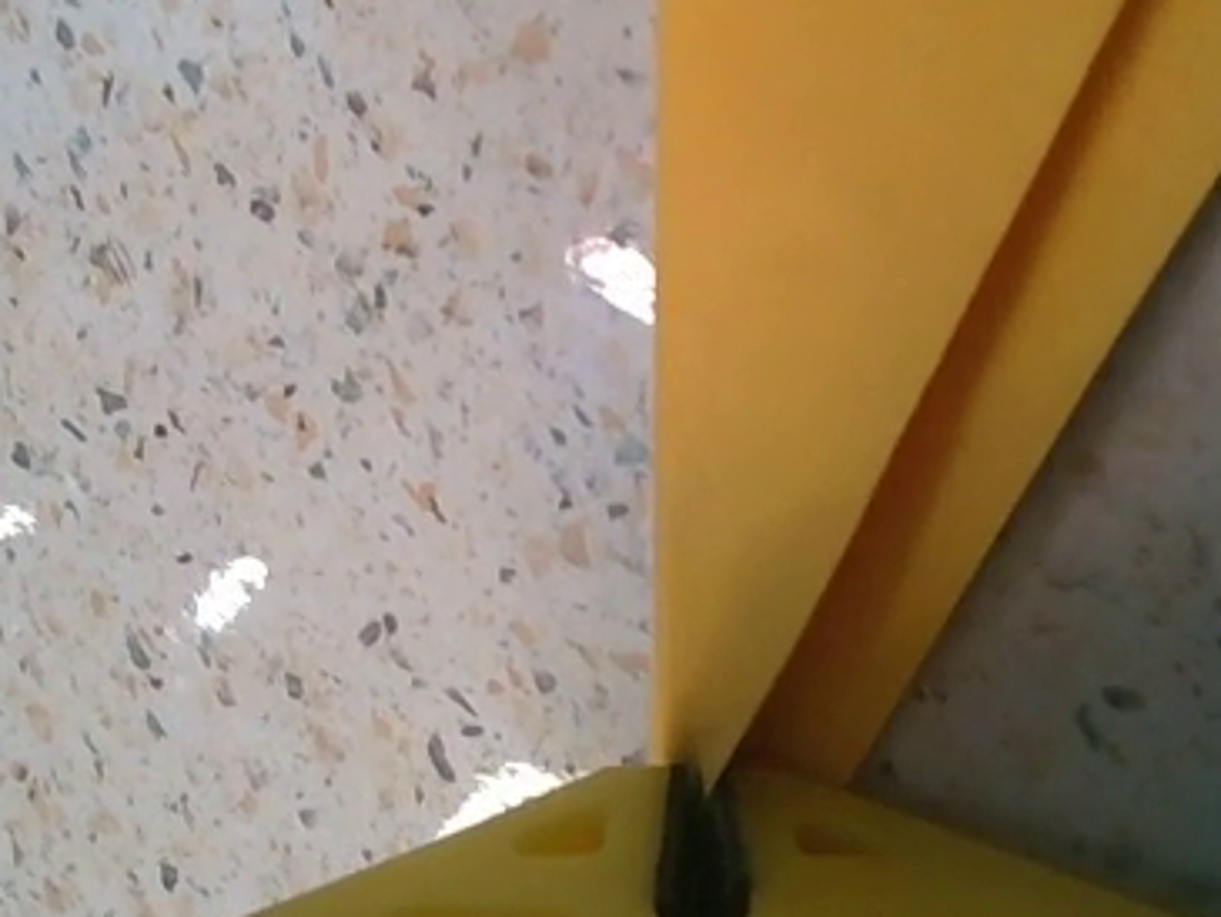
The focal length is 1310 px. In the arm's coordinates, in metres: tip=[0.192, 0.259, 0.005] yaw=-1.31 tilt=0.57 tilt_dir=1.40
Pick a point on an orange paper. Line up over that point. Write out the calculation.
Orange paper: at (948, 38)
Where the gripper would land: (712, 828)
Error right in the image ≈ 0.017 m
Error up in the image ≈ 0.056 m
Image right, in the arm's axes = (cos(yaw), sin(yaw)) = (cos(-1.31), sin(-1.31)) = (0.258, -0.966)
Image up, in the arm's axes = (-sin(yaw), cos(yaw)) = (0.966, 0.258)
Move = error right × image right + error up × image up = 0.017 × (0.258, -0.966) + 0.056 × (0.966, 0.258) = (0.058, -0.002) m
Goal = tip + move = (0.192, 0.259) + (0.058, -0.002) = (0.250, 0.257) m
Distance to move = √(0.058² + (-0.002)²) = 0.058 m
Lined up before the move (within 0.02 m)? 0.058 ≥ 0.02, so no
